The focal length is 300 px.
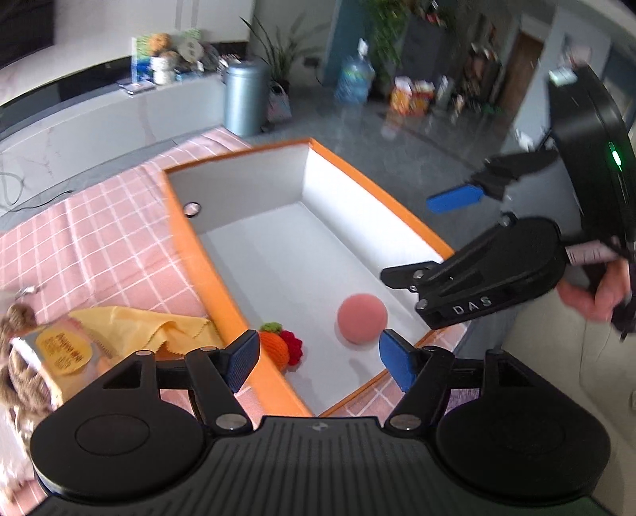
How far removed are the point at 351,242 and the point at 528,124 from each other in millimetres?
3913

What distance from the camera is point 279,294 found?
32.5 cm

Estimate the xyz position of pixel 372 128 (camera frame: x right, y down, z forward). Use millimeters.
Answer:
(367, -946, 1859)

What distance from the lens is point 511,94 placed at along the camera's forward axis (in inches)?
156.73

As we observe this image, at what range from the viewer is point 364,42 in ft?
6.153

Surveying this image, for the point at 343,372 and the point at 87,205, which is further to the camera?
the point at 87,205

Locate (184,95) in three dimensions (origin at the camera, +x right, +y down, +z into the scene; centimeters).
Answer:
(-68.7, -87.3, 121.8)

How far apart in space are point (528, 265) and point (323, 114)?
80.91 inches

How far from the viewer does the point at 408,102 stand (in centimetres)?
222.2

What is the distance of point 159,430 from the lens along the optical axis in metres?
0.052

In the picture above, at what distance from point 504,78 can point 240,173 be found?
6.304 meters

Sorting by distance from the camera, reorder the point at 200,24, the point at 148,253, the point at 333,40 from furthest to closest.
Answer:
the point at 333,40 > the point at 200,24 > the point at 148,253

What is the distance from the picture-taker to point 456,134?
2.294m

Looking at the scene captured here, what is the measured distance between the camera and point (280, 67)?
1551 millimetres

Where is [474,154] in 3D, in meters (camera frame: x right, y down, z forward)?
(1.246, -0.896, 2.024)

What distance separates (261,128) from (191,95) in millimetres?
438

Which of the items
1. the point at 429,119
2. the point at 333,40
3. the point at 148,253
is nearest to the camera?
the point at 148,253

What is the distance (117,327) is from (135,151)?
1.379 m

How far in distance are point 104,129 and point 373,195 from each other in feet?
4.525

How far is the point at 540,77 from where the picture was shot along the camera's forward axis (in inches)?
89.72

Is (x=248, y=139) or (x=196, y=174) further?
(x=248, y=139)

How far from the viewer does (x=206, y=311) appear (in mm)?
287

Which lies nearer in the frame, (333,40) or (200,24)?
(200,24)
